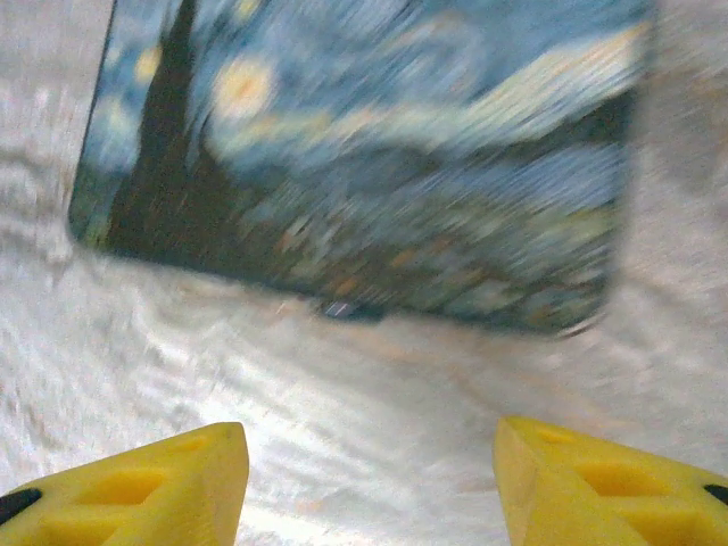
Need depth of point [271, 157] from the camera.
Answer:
Roughly 13.4 centimeters from the viewpoint.
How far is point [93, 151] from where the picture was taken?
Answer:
It's 15.3 centimeters away.
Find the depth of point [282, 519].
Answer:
Depth: 19.8 centimeters.
